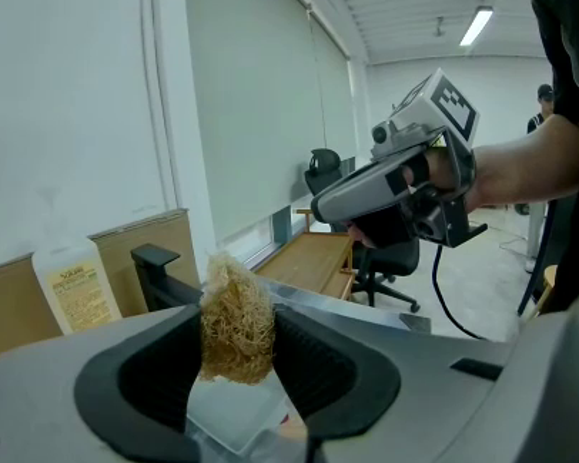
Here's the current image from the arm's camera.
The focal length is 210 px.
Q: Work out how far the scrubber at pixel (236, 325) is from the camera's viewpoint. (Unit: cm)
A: 9.1cm
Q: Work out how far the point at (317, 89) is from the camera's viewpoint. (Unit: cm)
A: 182.9cm
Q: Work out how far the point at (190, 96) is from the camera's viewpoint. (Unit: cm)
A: 44.7cm
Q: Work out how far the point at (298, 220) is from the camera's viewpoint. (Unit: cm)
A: 160.5cm
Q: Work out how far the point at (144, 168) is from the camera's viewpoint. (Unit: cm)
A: 40.3cm
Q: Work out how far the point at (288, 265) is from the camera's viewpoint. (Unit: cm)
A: 95.4cm
